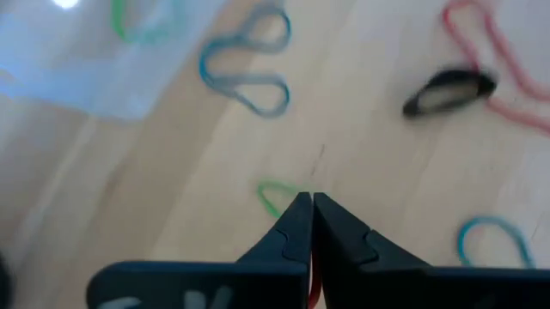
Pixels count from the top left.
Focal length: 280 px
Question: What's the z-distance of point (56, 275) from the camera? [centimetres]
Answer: 19.0 centimetres

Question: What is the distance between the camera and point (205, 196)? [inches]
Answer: 7.5 inches

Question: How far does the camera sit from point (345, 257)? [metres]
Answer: 0.065 metres

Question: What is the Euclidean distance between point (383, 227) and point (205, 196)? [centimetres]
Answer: 12.0 centimetres

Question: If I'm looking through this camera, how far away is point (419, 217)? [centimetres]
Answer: 17.7 centimetres

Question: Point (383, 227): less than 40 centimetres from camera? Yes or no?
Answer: yes

